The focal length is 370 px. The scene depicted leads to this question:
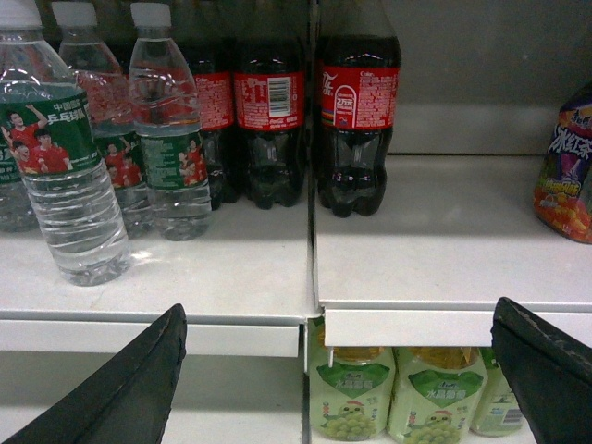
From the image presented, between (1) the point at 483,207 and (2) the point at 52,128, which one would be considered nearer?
(2) the point at 52,128

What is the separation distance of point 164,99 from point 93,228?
128mm

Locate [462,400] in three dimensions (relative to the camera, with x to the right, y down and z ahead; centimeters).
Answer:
(17.1, 18.3, 39.6)

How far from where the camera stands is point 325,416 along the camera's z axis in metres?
0.439

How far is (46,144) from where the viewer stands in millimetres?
262

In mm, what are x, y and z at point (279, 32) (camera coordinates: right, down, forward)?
(-24, -204, 381)

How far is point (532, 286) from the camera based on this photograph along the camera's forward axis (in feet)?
1.066

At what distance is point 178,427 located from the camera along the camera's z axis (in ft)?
1.583

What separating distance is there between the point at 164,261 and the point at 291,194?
0.169 m

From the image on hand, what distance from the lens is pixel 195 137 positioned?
1.178 feet

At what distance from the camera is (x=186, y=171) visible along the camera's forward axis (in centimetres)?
36.3

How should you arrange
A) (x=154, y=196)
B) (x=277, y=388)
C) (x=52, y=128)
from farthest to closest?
1. (x=277, y=388)
2. (x=154, y=196)
3. (x=52, y=128)

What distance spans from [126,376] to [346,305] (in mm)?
247

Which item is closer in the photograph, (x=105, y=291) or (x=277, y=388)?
(x=105, y=291)

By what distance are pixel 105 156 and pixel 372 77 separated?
266 mm

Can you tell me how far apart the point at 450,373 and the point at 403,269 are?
0.133 metres

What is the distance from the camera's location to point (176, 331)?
9.1 centimetres

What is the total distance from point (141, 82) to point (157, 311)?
0.199 meters

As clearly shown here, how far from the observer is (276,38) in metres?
0.375

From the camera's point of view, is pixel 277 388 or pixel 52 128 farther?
pixel 277 388

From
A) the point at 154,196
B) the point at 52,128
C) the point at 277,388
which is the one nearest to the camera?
the point at 52,128

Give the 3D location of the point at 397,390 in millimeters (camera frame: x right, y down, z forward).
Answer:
(105, 180, 412)

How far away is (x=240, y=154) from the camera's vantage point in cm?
43.8
